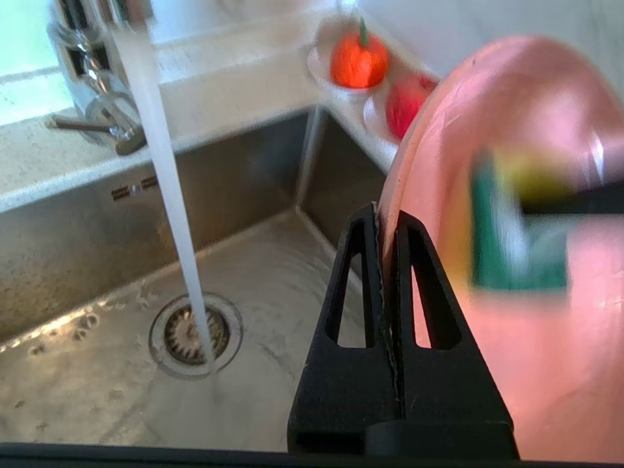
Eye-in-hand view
Prompt: the depth at the red fruit at pixel <407, 104>? Use millimeters.
Response: The red fruit at pixel <407, 104> sits about 499 millimeters away.

Prompt: Judge whether the point at <606, 394> lies more than 100 millimeters away from the camera. Answer yes or no.
Response: Yes

Prompt: How far would I have to move to get from the orange fruit at pixel <357, 62> to the red fruit at pixel <407, 104> in a straight line? Use millimeters.
Response: I'd say 97 millimeters.

Prompt: Estimate the distance that separates the point at <2, 93> and the point at <606, 394>. Use millimeters.
Response: I'd say 543 millimeters.

